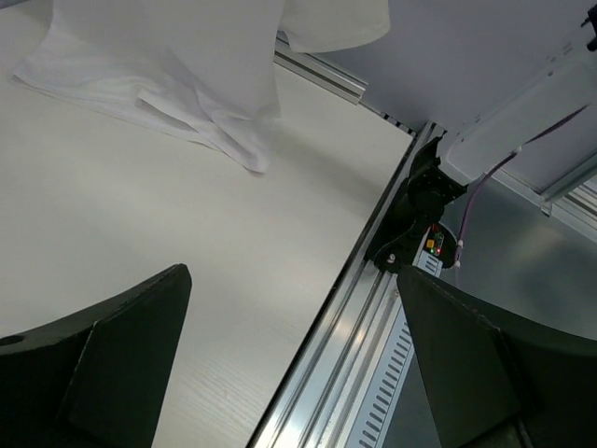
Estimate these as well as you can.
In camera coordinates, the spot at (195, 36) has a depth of 20.1 in.
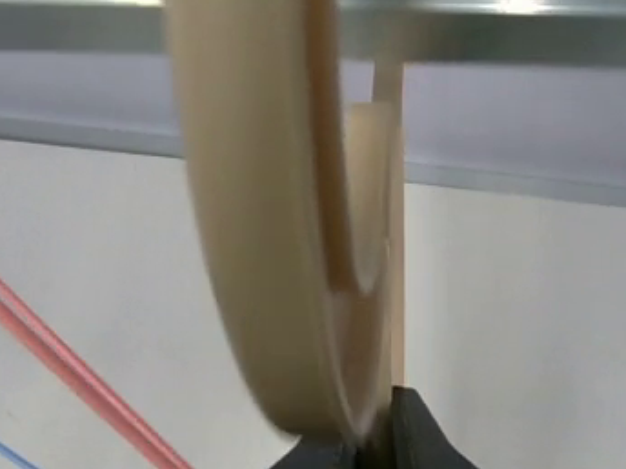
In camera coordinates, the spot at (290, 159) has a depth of 1.7 in.
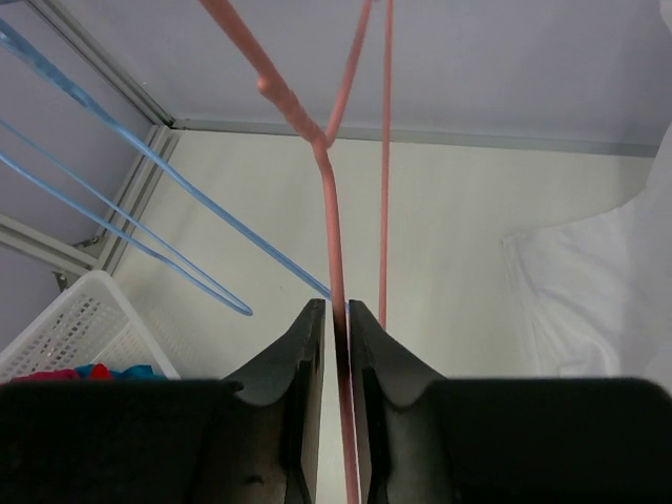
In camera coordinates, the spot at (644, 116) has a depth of 19.9 in.
